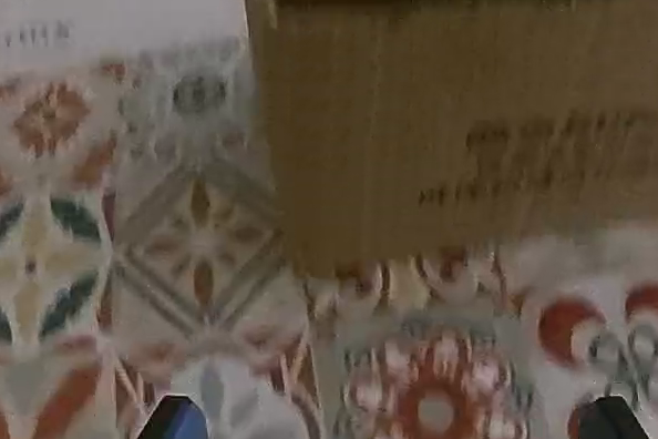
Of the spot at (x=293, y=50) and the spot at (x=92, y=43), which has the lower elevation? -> the spot at (x=92, y=43)
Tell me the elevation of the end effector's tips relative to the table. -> 13.9 cm
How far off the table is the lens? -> 26.8 cm
